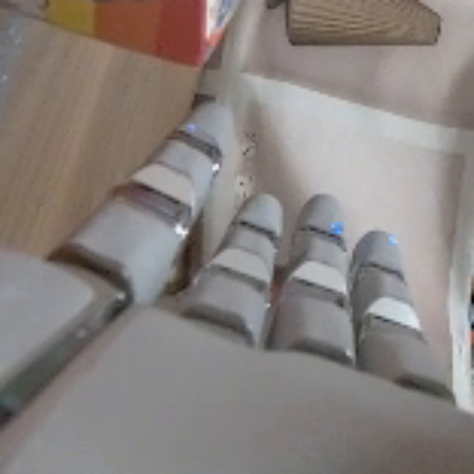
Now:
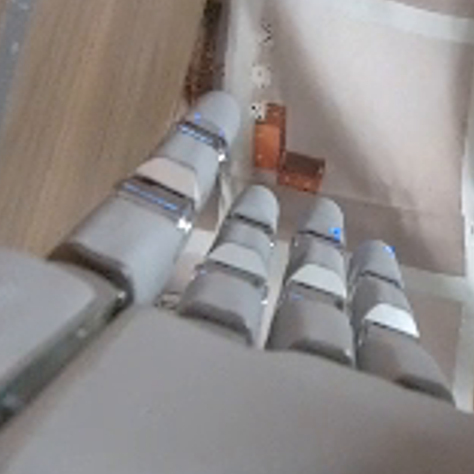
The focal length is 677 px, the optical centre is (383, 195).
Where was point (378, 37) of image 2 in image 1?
[364, 147]
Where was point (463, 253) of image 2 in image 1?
[449, 372]
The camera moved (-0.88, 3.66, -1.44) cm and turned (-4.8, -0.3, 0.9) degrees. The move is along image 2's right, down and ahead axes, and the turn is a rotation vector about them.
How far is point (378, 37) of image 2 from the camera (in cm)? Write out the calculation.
In image 1: (364, 147)
Lens distortion: small, but non-square pixels can throw off triangulation
Depth by eye ≈ 52.9 cm
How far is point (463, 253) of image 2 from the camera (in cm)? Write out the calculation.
In image 1: (449, 372)
Lens distortion: small, but non-square pixels can throw off triangulation
Depth by eye ≈ 53.0 cm
